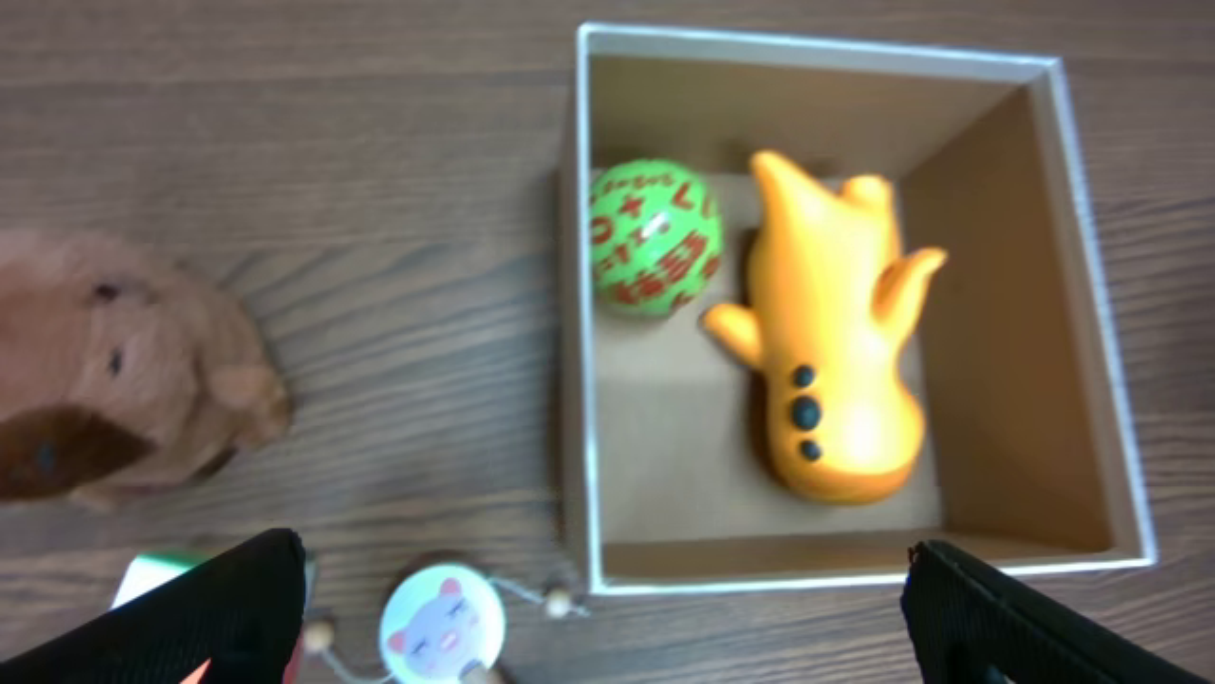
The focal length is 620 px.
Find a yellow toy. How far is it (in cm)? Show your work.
Pixel: (821, 333)
Opposite edges: (789, 483), (859, 177)
Apparent size = sqrt((859 - 789)**2 + (483 - 177)**2) = 314 px
Physical size ~ 13.4 cm
Distance = focal length * physical size / apparent size = 620 * 13.4 / 314 = 26.5 cm
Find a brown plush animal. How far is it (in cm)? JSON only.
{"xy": [141, 386], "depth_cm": 17.9}
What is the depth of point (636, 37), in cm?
21.5
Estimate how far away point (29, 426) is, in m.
0.162
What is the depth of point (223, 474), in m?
0.260
